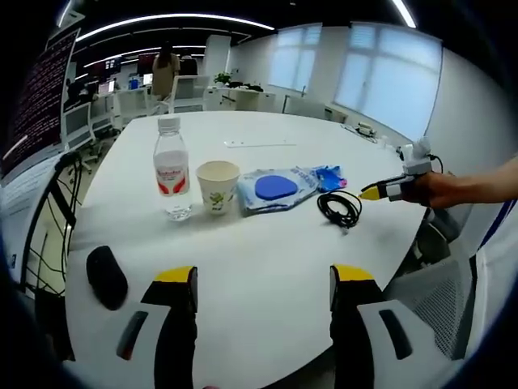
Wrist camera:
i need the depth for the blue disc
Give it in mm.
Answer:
388 mm
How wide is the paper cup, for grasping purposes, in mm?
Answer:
61 mm
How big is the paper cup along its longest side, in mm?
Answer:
90 mm
